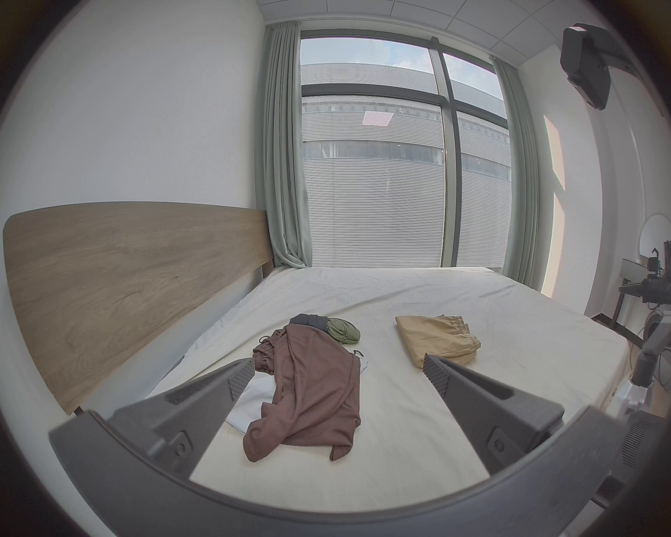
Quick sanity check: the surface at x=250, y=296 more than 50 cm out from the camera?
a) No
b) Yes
b

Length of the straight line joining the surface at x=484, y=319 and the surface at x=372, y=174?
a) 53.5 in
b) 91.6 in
a

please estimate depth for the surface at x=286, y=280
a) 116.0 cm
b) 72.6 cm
a

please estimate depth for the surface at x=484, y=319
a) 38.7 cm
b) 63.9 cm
b

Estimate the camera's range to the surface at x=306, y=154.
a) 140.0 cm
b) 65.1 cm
a

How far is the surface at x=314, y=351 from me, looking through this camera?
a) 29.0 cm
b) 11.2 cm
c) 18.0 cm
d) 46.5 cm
d

